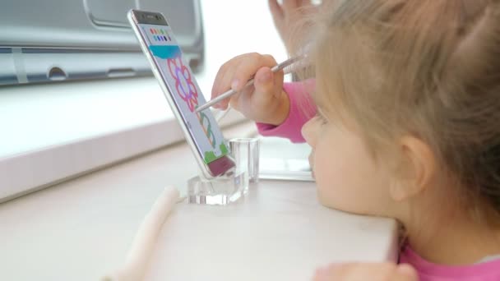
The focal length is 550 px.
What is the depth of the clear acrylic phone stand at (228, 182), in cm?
54.3
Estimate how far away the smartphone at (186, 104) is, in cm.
56.2
